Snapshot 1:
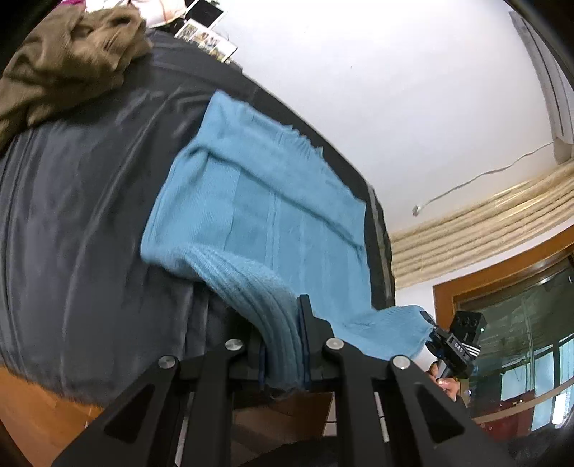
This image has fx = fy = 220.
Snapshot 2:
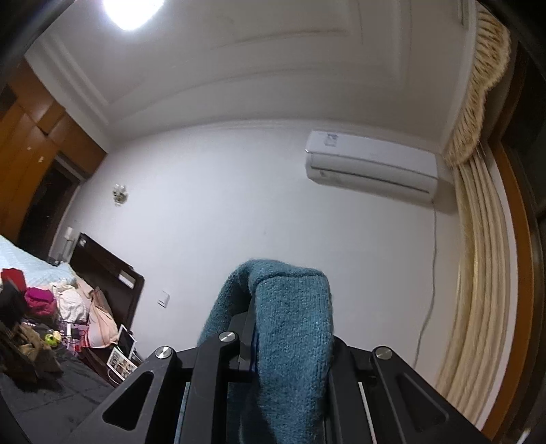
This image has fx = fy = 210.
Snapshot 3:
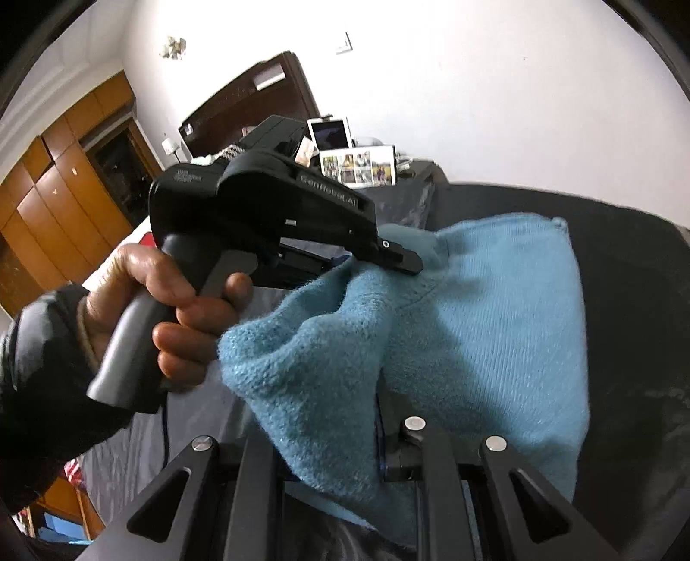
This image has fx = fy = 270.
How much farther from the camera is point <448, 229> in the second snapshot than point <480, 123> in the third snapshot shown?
35.3 cm
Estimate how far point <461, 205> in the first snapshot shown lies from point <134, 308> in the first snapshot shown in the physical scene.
164.1 cm
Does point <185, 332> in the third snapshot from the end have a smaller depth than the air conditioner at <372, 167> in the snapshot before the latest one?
yes
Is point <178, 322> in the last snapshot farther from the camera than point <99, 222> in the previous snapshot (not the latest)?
no
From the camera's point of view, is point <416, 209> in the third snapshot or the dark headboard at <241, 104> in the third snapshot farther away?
the dark headboard at <241, 104> in the third snapshot
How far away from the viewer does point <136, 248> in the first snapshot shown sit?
20.1 cm
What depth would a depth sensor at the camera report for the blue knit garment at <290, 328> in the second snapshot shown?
8.2 cm
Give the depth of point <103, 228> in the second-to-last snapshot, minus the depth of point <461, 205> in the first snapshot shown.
63.9 cm
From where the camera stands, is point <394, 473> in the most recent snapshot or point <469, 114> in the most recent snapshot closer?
point <394, 473> in the most recent snapshot
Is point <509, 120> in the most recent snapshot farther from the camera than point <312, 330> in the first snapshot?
yes
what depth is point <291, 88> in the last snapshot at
87.6 cm
